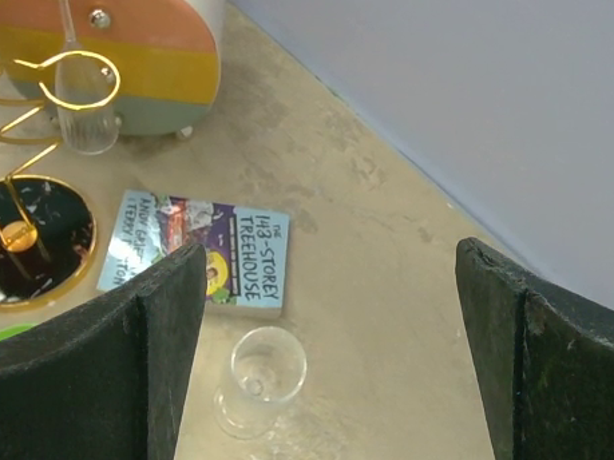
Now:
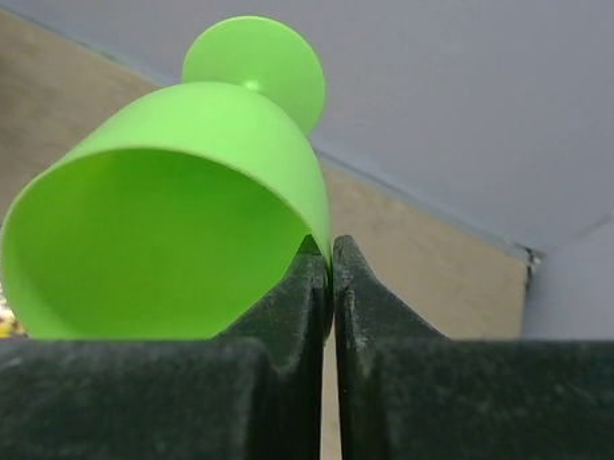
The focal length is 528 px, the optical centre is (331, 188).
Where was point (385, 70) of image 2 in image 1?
[592, 172]
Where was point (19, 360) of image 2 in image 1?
on the gripper
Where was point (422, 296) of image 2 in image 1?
hidden
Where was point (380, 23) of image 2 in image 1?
[602, 126]
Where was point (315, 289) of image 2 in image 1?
on the gripper
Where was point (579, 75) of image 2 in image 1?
out of view
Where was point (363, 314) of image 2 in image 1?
on the gripper
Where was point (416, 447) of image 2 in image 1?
on the gripper
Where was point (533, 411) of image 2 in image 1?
on the gripper
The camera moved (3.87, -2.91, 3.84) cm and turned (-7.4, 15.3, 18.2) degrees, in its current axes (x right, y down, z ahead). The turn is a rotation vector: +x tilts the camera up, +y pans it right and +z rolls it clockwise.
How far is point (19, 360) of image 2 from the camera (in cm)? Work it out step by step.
In image 1: it moves with the camera, so can't triangulate
Depth ≈ 3.5 cm
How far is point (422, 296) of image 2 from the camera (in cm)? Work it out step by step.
In image 1: hidden, so can't triangulate
Depth ≈ 67.4 cm
